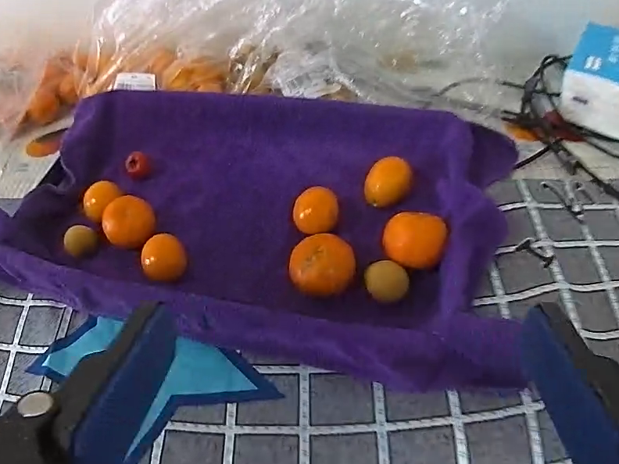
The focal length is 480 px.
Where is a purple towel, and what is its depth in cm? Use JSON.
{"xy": [233, 160], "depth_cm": 39.6}
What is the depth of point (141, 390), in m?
0.086
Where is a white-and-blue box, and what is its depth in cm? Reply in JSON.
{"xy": [606, 86], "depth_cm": 39.4}
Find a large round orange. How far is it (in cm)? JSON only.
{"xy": [320, 265], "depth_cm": 28.5}
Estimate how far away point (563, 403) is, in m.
0.079
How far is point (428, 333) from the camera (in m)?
0.245
